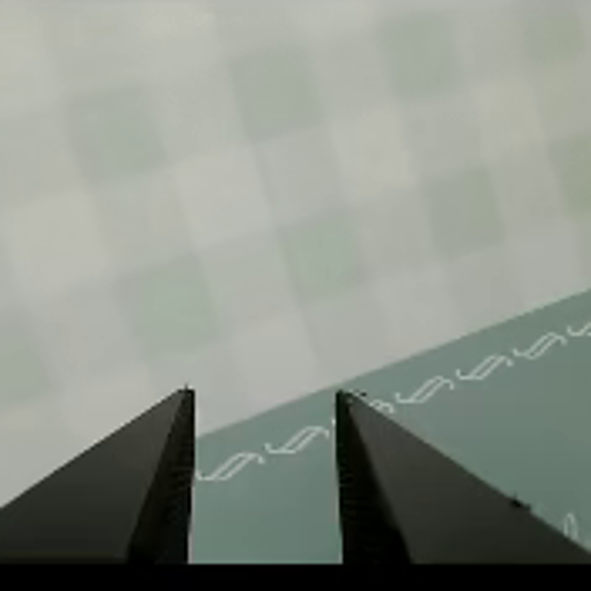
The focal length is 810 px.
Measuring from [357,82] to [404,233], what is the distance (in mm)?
75

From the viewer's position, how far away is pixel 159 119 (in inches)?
13.87

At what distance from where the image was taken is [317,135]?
377mm

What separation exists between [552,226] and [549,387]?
0.083m

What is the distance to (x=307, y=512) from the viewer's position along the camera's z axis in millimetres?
373

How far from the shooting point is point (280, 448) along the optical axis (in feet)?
1.211

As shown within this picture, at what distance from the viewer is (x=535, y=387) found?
0.415 metres

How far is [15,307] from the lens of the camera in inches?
13.06

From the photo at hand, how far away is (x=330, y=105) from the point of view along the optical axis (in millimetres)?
379

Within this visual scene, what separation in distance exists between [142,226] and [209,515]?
0.131 meters

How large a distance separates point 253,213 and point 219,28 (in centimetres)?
8.4

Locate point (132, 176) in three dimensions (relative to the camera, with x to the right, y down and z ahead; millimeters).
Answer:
(-71, -52, 348)

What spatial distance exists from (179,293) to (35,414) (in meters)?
0.079

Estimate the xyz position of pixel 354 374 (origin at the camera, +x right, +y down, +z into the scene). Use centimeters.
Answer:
(2.8, 3.7, 38.2)

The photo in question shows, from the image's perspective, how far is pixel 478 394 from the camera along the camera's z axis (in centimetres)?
40.4

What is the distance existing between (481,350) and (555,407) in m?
0.053

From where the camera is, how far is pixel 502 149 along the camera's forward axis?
409 mm

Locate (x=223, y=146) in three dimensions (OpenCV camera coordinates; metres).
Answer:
(-0.032, -0.067, 0.362)
